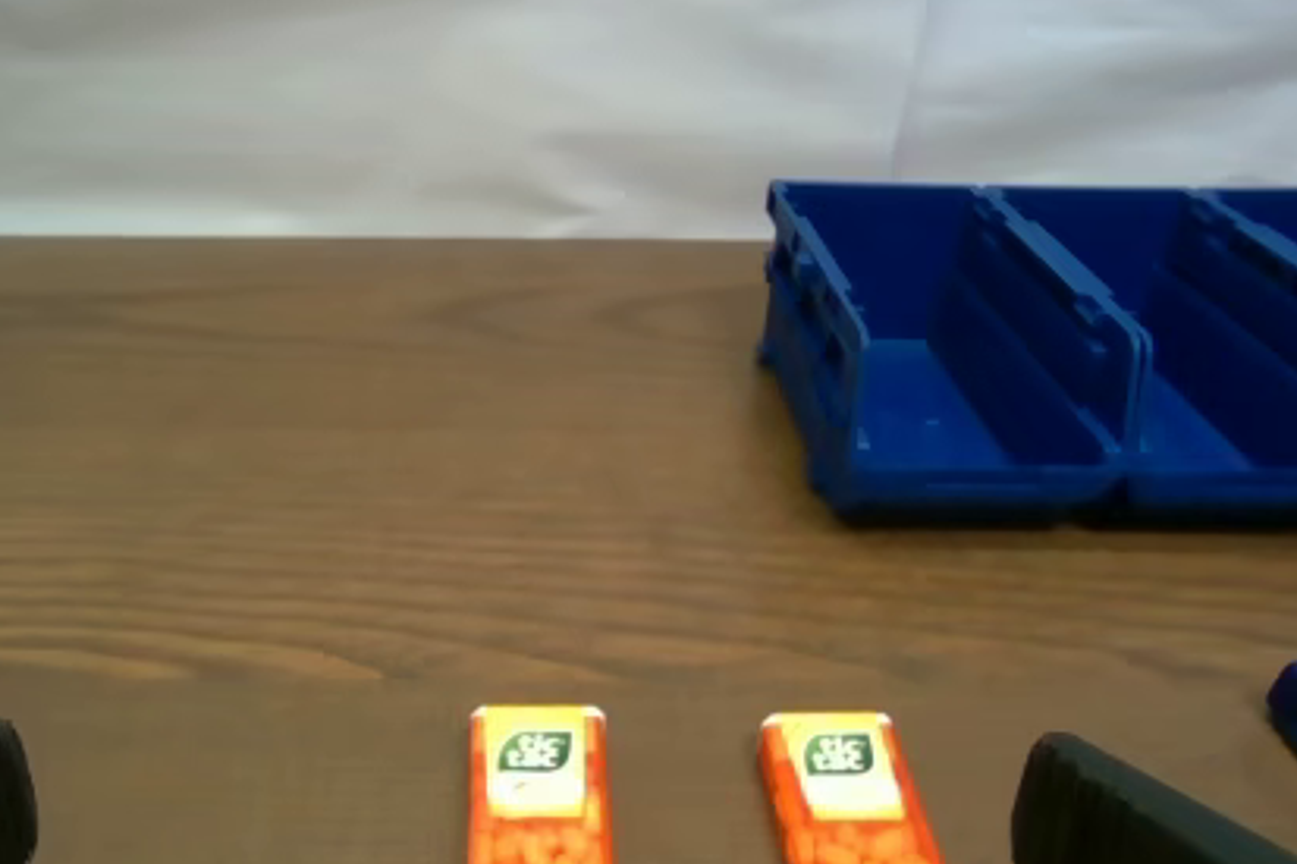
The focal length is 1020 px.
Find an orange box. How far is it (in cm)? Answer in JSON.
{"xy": [862, 856], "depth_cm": 26.0}
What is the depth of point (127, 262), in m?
0.597
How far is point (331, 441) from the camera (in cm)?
43.9
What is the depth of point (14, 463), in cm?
42.7
